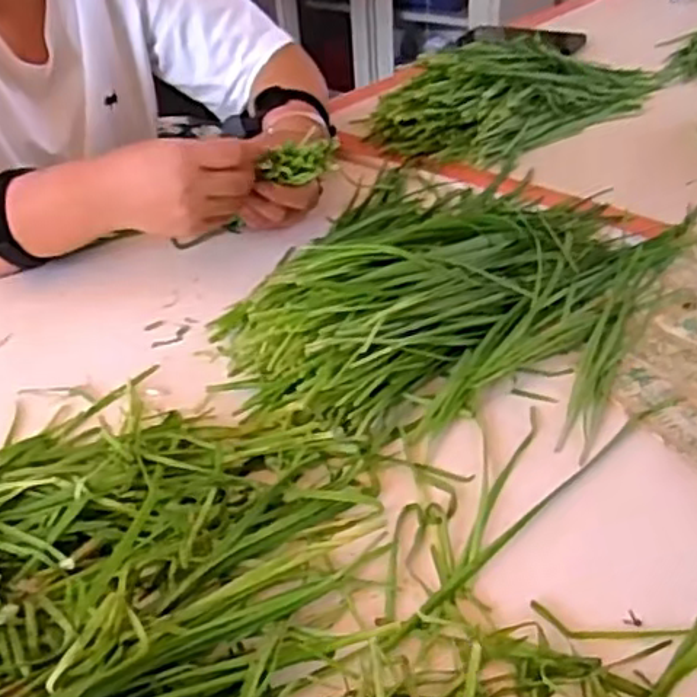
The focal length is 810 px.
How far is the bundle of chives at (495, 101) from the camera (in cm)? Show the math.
Opposite edges: (368, 117), (661, 84)
True size ≈ 31.5 cm
Size in pixels = √((661 − 368)² + (117 − 84)²) = 295 px
Depth = focal length × true size ÷ size in pixels = 810 × 31.5 ÷ 295 = 86.5 cm
